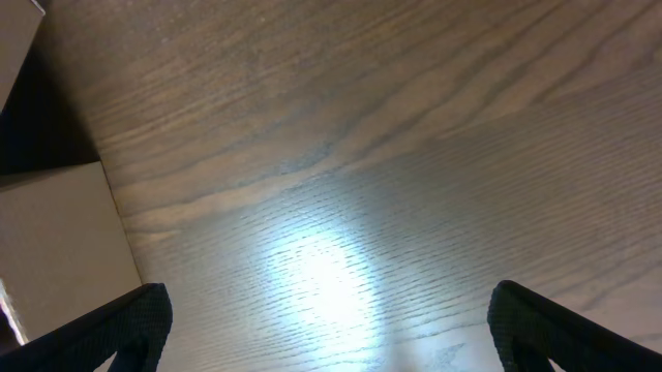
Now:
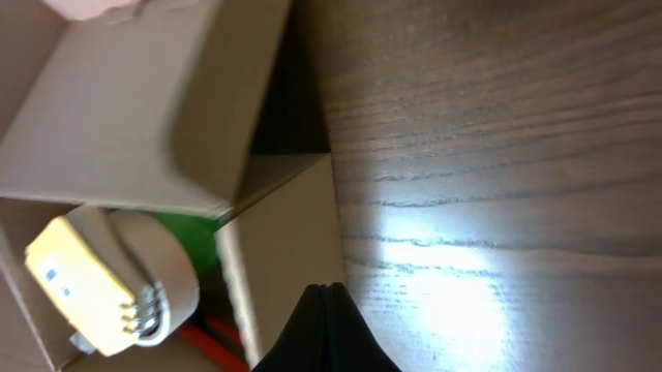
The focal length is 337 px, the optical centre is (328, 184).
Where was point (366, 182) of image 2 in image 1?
[132, 165]
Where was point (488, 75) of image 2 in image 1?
[183, 71]
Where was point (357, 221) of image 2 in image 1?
[135, 199]
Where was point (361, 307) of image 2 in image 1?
[163, 271]
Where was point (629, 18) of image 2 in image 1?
[242, 26]
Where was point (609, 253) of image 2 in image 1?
[293, 171]
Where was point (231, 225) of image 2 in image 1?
out of view
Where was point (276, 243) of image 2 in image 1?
[31, 210]
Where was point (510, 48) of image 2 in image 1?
[189, 51]
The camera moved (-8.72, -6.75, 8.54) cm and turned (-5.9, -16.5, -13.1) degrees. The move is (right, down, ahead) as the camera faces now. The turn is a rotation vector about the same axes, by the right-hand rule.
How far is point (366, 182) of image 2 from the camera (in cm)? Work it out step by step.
Match in image 1: (132, 165)
Lens distortion: small
Without the rotation = (132, 165) rotated by (5.9, 16.5, 13.1) degrees = (255, 104)
Disparity in x = 255 - 366 = -111 px
Pixels from centre = 255 - 328 = -73 px
Depth = (focal length * move right - pixels from centre * move ahead) / disparity = (337 * (-8.72) - (-73) * 8.54) / (-111) = (-2938.64 - (-623.42)) / (-111) = -2315.22 / (-111) = 20.9 cm
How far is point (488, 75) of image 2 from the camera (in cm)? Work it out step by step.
Match in image 1: (183, 71)
Lens distortion: small
Without the rotation = (183, 71) rotated by (5.9, 16.5, 13.1) degrees = (315, 21)
Disparity in x = 315 - 488 = -173 px
Pixels from centre = 315 - 328 = -13 px
Depth = (focal length * move right - pixels from centre * move ahead) / disparity = (337 * (-8.72) - (-13) * 8.54) / (-173) = (-2938.64 - (-111.02)) / (-173) = -2827.62 / (-173) = 16.3 cm
